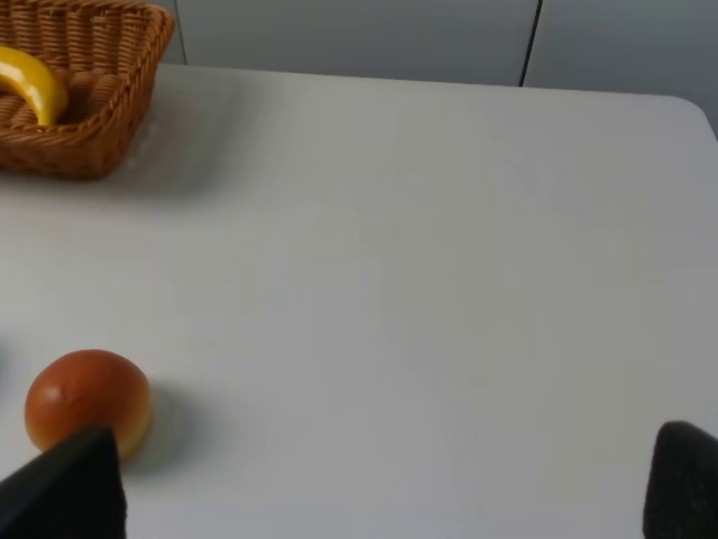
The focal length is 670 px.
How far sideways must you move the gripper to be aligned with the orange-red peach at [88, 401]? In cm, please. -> left 14.7
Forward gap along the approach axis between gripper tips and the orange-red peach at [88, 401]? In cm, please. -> 21.2
